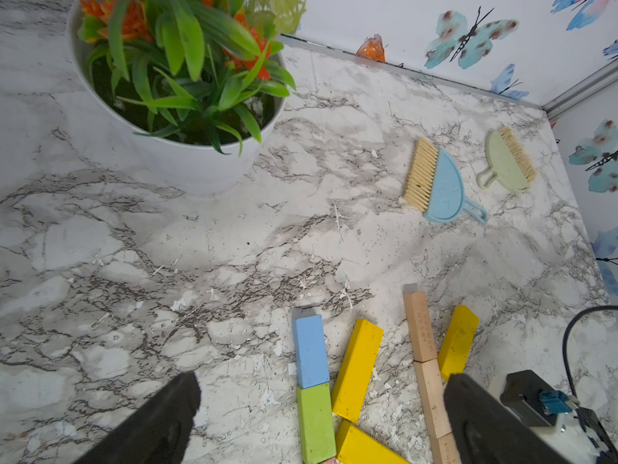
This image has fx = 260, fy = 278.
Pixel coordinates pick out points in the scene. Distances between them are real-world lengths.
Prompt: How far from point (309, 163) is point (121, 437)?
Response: It comes to 29.2 cm.

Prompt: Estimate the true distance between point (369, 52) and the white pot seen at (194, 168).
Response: approx 37.9 cm

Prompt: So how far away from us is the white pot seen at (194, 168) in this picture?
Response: I'd estimate 18.9 cm.

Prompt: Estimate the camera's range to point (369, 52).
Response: Roughly 42.7 cm.

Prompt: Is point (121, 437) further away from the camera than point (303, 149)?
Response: No.

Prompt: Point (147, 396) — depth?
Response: 21.6 cm.

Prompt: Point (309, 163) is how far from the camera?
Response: Around 32.4 cm.

